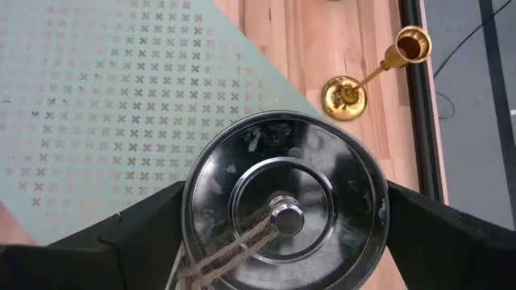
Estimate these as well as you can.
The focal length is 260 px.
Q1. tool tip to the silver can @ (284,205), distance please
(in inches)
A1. 0.6 in

